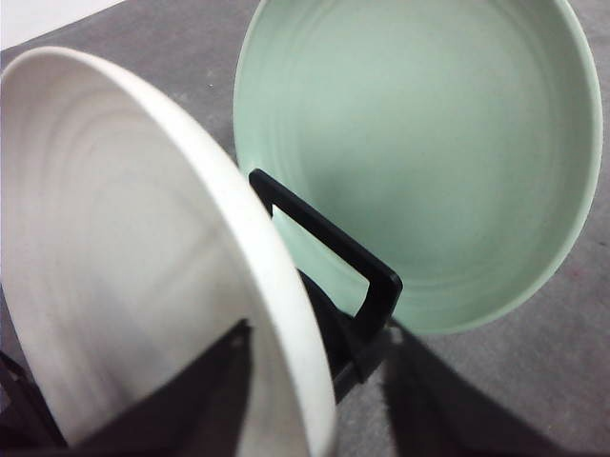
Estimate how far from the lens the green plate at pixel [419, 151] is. 0.234 metres.
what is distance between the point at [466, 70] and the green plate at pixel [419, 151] 0.046 metres.
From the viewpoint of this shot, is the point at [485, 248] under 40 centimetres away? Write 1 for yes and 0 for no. 1
